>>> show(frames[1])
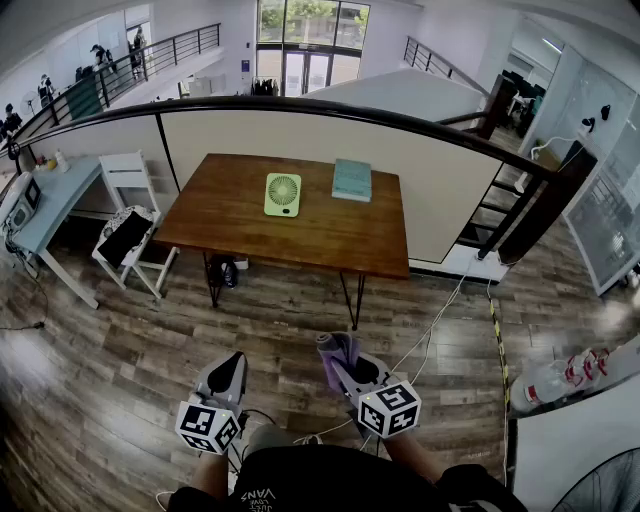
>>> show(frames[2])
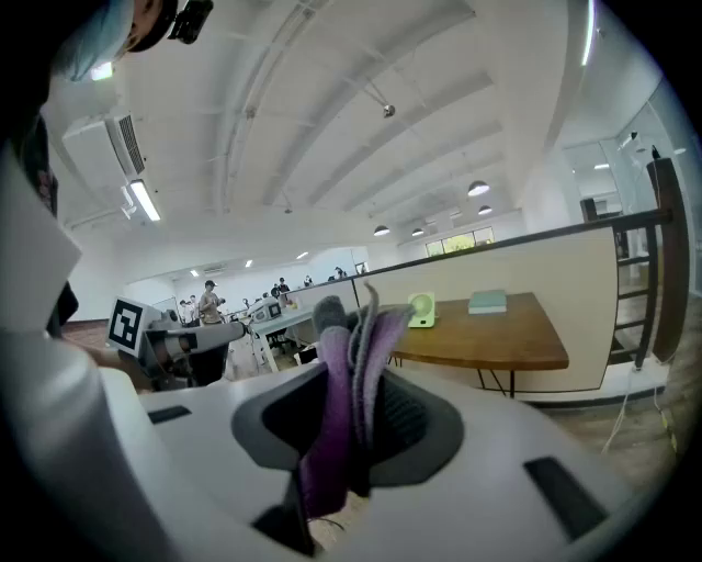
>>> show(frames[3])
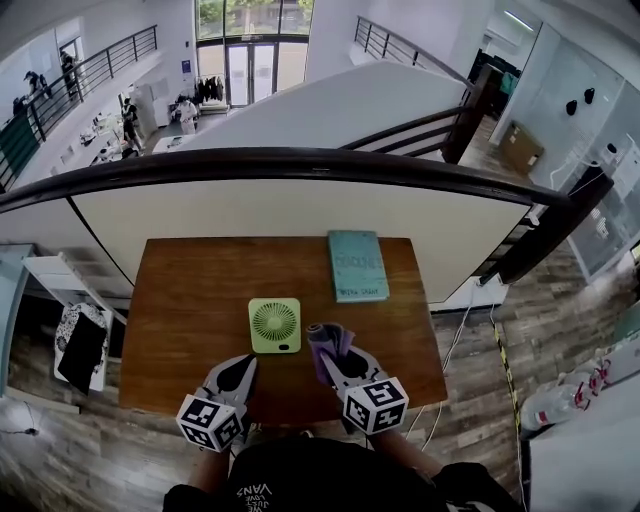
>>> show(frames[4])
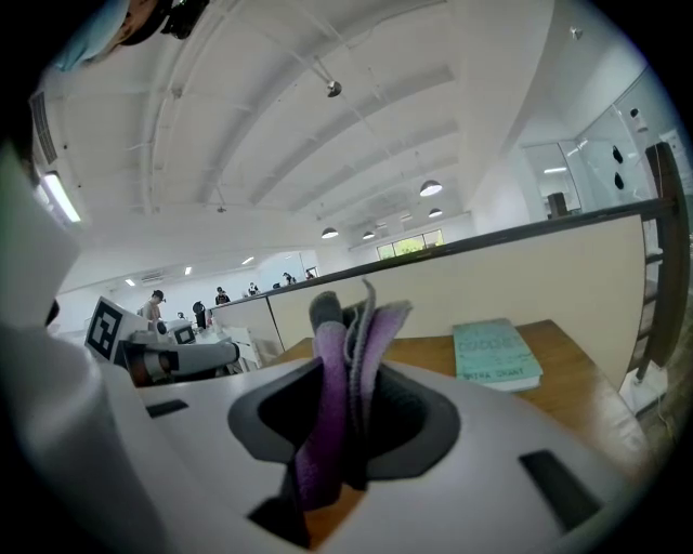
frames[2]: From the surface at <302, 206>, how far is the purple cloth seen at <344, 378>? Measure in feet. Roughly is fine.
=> 18 ft
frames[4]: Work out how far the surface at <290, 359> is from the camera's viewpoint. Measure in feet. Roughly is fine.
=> 2 ft
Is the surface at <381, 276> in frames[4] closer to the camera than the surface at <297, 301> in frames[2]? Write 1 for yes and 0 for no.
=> 1
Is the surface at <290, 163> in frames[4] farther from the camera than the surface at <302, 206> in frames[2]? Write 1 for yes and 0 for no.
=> 0
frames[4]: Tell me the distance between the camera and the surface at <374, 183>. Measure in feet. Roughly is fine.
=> 15 ft
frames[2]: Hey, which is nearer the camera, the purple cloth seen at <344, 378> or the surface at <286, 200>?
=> the purple cloth seen at <344, 378>
